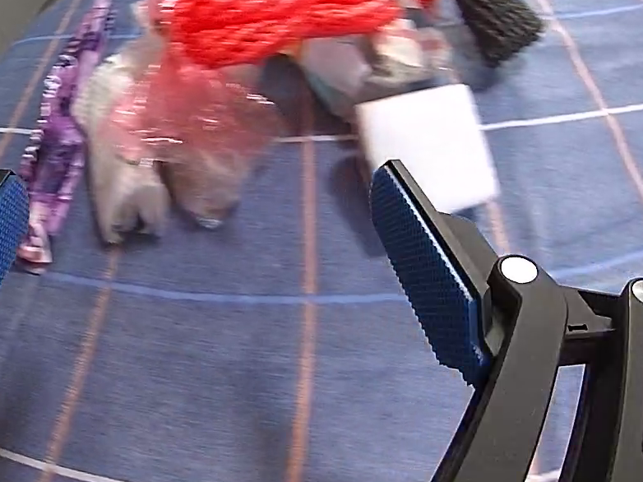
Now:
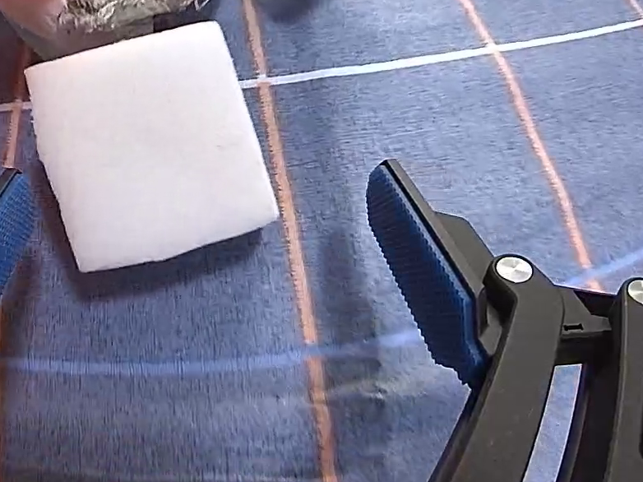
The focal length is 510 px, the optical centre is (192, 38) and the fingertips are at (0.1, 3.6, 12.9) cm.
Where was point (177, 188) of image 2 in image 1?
[447, 178]
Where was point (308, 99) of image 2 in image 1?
[498, 139]
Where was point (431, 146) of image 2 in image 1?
[569, 168]
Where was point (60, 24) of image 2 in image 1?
[365, 82]
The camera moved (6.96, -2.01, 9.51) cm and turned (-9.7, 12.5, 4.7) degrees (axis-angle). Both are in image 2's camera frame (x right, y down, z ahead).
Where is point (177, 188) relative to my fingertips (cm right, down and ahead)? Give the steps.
Same point in image 1: (447, 178)
Lens distortion: too large to triangulate
Depth ≈ 11.9 cm
Right of the camera = (x - centre x) · depth / focal length = (177 - 192) · 11.9 / 510 = -0.3 cm
Down from the camera = (y - centre y) · depth / focal length = (188 - 38) · 11.9 / 510 = 3.5 cm
Offset = (right, down, depth) - fingertips = (-0.3, 3.5, 11.9) - (0.1, 3.6, 12.9) = (-0.4, -0.1, -1.0) cm
Between the fingers? yes
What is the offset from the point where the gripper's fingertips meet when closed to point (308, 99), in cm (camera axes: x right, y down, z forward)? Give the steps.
Same point in image 1: (498, 139)
Lens distortion: too large to triangulate
Depth ≈ 16.5 cm
Right of the camera = (x - centre x) · depth / focal length = (308 - 192) · 16.5 / 510 = 3.8 cm
Down from the camera = (y - centre y) · depth / focal length = (99 - 38) · 16.5 / 510 = 2.0 cm
Offset = (right, down, depth) - fingertips = (3.8, 2.0, 16.5) - (0.1, 3.6, 12.9) = (3.7, -1.6, 3.6) cm
Between the fingers? no
